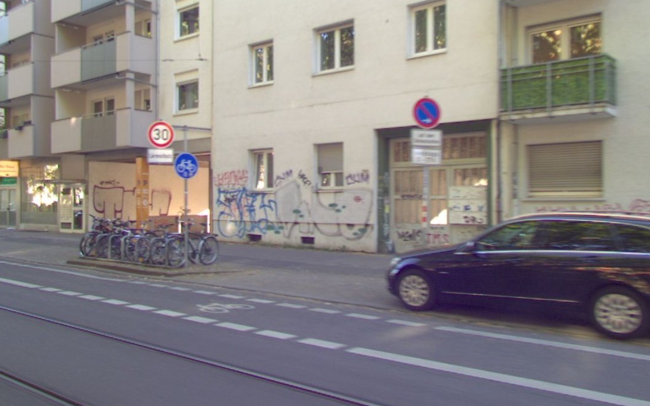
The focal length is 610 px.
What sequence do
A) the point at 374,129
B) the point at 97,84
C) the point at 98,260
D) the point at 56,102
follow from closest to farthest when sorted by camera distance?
1. the point at 98,260
2. the point at 374,129
3. the point at 97,84
4. the point at 56,102

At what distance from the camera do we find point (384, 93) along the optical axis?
55.1ft

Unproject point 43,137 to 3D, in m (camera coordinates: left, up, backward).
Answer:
(13.13, 2.95, -27.55)

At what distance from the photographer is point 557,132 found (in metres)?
14.2

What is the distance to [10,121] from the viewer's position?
1238 inches

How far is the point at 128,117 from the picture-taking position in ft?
73.0

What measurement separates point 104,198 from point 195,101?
778 cm

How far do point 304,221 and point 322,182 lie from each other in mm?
1275

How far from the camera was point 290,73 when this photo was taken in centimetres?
1893

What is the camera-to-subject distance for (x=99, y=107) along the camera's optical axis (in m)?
27.3

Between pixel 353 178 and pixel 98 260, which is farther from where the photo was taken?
pixel 353 178

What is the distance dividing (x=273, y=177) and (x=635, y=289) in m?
13.2

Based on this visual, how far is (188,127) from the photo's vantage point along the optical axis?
2223 centimetres

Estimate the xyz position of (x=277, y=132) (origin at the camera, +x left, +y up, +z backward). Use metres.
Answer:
(1.54, 2.19, -19.29)

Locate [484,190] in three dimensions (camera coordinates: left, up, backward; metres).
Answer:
(-3.98, 0.30, -15.62)

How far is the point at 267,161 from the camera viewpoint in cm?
1995

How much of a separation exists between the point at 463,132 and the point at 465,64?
1670 mm

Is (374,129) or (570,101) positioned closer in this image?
(570,101)

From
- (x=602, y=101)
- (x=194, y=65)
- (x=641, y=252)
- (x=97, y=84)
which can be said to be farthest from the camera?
(x=97, y=84)

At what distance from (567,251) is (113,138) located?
18.8 meters

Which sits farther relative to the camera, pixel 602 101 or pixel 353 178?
pixel 353 178

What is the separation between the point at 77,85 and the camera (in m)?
25.1

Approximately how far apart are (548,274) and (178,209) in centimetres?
2496
